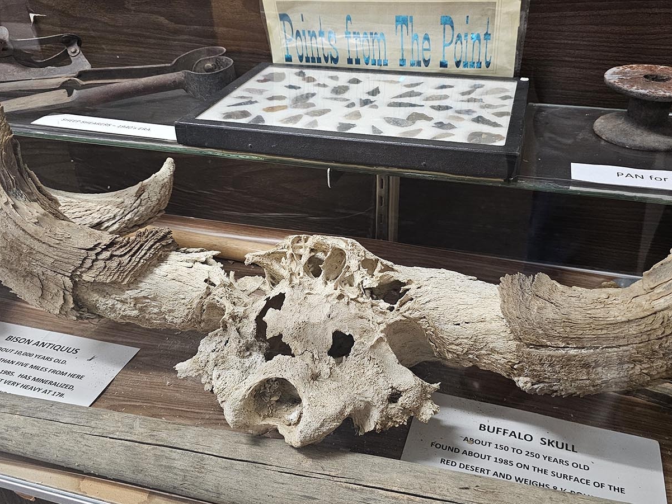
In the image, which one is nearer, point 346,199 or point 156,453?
point 156,453

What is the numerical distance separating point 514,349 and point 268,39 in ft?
2.48

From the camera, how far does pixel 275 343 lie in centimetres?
98

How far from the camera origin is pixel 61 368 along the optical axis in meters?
1.15

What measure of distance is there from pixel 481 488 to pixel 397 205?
2.16ft

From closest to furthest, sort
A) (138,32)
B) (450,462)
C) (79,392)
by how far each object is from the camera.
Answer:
(450,462) < (79,392) < (138,32)

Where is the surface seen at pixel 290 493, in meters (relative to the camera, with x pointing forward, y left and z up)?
(0.87, 0.06, -0.32)

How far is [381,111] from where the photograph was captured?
3.44 ft

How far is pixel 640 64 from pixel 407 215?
0.52m

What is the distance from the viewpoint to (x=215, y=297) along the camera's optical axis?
0.98m

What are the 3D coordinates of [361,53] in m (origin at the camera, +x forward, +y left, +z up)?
(1.18, -0.05, 0.36)

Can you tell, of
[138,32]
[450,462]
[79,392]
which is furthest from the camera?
[138,32]

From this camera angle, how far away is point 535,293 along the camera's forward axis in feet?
2.75

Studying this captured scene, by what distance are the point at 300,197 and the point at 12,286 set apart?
63cm

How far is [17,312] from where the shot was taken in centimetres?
131

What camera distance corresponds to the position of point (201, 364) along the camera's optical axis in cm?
94

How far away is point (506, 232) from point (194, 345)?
0.64 meters

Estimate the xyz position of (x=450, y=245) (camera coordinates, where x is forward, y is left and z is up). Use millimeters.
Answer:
(1369, -241, 14)

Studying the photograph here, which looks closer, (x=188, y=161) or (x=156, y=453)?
(x=156, y=453)

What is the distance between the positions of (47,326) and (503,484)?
891mm

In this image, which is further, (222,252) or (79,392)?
(222,252)

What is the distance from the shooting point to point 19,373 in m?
1.14

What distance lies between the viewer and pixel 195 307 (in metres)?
1.00
